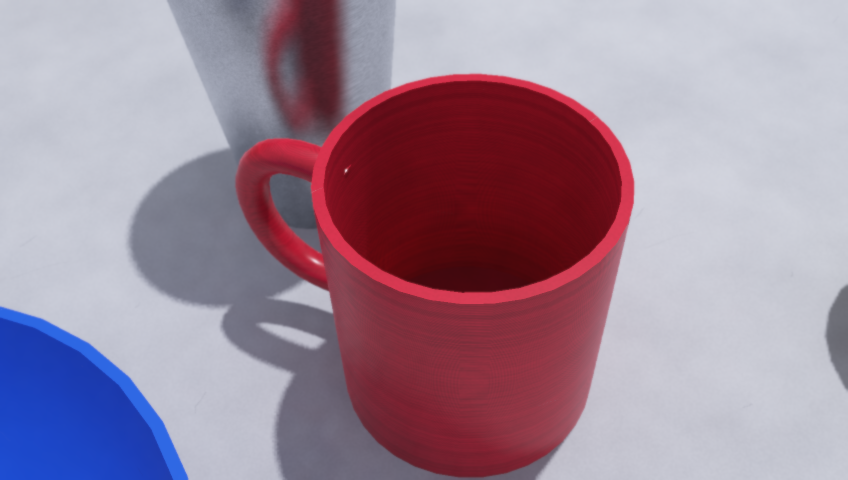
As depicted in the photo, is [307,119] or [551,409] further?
[307,119]

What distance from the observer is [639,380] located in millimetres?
264

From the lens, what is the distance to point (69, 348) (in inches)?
8.23

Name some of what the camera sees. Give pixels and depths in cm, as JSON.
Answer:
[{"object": "mug", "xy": [461, 226], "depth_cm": 27.4}]

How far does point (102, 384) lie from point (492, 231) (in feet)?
0.418

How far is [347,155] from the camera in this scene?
0.732 feet

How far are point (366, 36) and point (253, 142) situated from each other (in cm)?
5.4

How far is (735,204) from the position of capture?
0.311 metres

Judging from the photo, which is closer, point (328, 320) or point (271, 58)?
point (271, 58)

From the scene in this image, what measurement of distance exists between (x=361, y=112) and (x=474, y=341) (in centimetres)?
7.0

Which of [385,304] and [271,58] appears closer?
[385,304]

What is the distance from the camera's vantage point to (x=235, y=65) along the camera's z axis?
0.804ft

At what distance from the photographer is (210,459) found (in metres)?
0.250

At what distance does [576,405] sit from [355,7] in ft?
0.423

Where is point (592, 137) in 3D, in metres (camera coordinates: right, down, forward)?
(0.044, -0.027, 0.219)

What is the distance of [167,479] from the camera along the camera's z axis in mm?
189

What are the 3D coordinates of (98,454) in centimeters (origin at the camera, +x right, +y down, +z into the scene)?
(-8.3, 5.5, 21.6)

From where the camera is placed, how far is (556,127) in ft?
0.752
